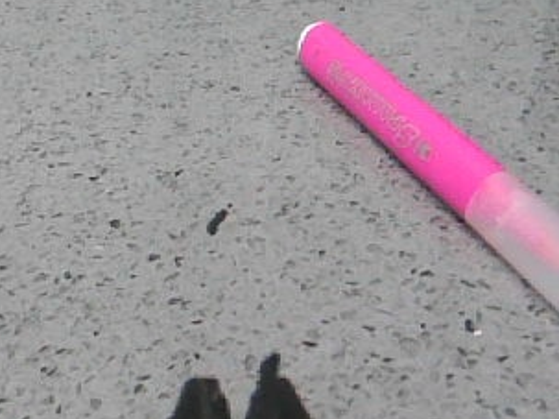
Pixel (52, 270) and pixel (554, 355) differ in depth, and the closer of them is pixel (554, 355).
The front-to-back separation from the pink pen seen at (451, 165) back to pixel (227, 113) is 2in.
Looking at pixel (441, 250) and pixel (427, 377), the camera sits closer to pixel (427, 377).
